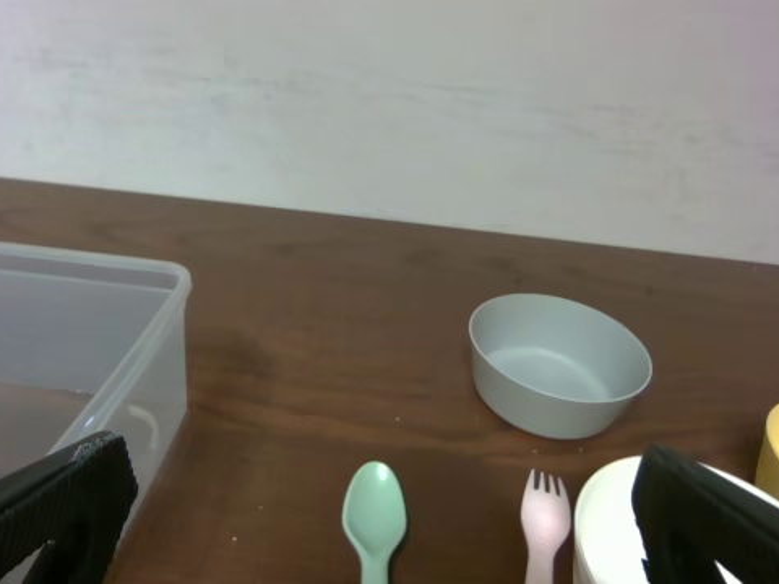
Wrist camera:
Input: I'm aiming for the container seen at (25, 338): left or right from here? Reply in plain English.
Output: I'm going with left.
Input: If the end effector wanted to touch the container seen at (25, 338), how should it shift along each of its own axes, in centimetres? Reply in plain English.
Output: It's 21.4 cm left, 8.8 cm down and 20.4 cm forward in the gripper's frame.
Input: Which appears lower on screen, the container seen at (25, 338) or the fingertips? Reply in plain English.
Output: In the frame, the fingertips appear lower than the container seen at (25, 338).
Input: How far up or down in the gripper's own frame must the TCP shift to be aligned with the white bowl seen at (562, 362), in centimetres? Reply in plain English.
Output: You'd move 14.7 cm down.
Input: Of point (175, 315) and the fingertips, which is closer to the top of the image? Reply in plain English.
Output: Point (175, 315) is nearer the top of the image than the fingertips.
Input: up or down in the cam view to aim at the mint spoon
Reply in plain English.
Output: Down, as the camera sees it.
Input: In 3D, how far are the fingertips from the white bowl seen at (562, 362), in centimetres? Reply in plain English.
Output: It measures 34.2 cm.
